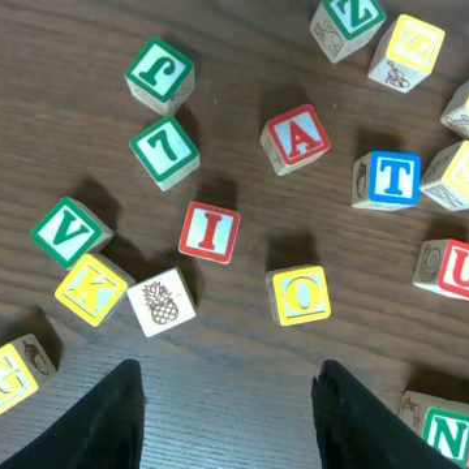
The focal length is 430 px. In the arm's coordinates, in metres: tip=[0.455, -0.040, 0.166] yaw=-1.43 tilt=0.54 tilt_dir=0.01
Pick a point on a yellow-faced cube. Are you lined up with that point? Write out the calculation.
Yellow-faced cube: at (298, 297)
Where the gripper would land: (202, 311)
Offset right in the picture ≈ 0.053 m
Offset up in the picture ≈ 0.011 m
Picture right, in the arm's axes = (cos(yaw), sin(yaw)) = (cos(-1.43), sin(-1.43)) = (0.140, -0.990)
Picture up, in the arm's axes = (-sin(yaw), cos(yaw)) = (0.990, 0.140)
Move = offset right × picture right + offset up × picture up = 0.053 × (0.140, -0.990) + 0.011 × (0.990, 0.140) = (0.018, -0.051) m
Goal = tip + move = (0.455, -0.040) + (0.018, -0.051) = (0.473, -0.091) m
Distance to move = √(0.018² + (-0.051)²) = 0.054 m
Lined up (within 0.02 m)? 0.054 ≥ 0.02, so no
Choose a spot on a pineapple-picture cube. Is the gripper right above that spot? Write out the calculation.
Pineapple-picture cube: at (160, 297)
Where the gripper would land: (202, 311)
Offset right in the picture ≈ -0.024 m
Offset up in the picture ≈ 0.010 m
Picture right, in the arm's axes = (cos(yaw), sin(yaw)) = (cos(-1.43), sin(-1.43)) = (0.140, -0.990)
Picture up, in the arm's axes = (-sin(yaw), cos(yaw)) = (0.990, 0.140)
Move = offset right × picture right + offset up × picture up = -0.024 × (0.140, -0.990) + 0.010 × (0.990, 0.140) = (0.007, 0.025) m
Goal = tip + move = (0.455, -0.040) + (0.007, 0.025) = (0.462, -0.015) m
Distance to move = √(0.007² + 0.025²) = 0.026 m
Lined up (within 0.02 m)? 0.026 ≥ 0.02, so no
